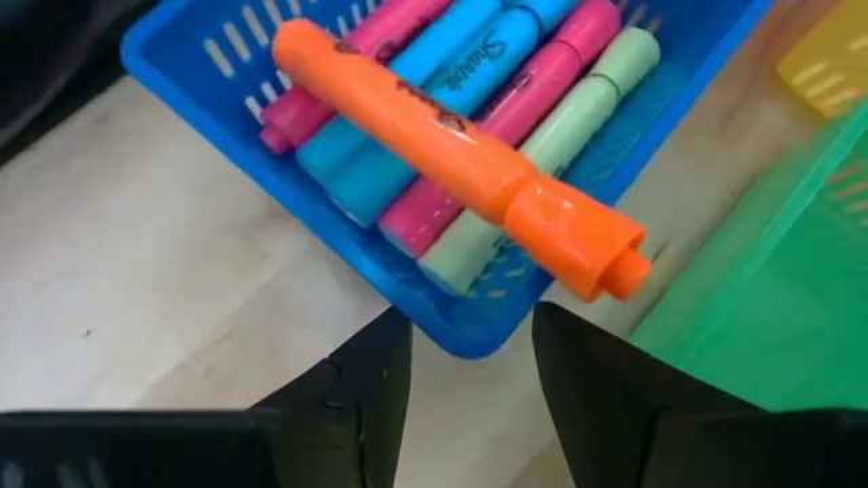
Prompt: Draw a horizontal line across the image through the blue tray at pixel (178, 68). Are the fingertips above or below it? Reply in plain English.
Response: The fingertips appear below the blue tray at pixel (178, 68) in the image.

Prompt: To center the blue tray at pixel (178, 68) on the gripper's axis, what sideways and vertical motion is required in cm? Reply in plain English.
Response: Roughly 7.9 centimetres to the left and 6.1 centimetres up.

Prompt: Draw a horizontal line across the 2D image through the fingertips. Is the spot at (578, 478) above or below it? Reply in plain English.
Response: The spot at (578, 478) appears below the fingertips in the 2D image.

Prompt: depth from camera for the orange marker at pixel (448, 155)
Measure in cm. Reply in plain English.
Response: It's 9.9 centimetres away.

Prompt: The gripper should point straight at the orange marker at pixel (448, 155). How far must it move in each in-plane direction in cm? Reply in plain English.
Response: 0.8 centimetres to the left and 4.1 centimetres up to line up with the orange marker at pixel (448, 155).

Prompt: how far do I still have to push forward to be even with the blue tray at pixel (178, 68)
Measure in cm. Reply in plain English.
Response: About 2.8 centimetres along the axis.

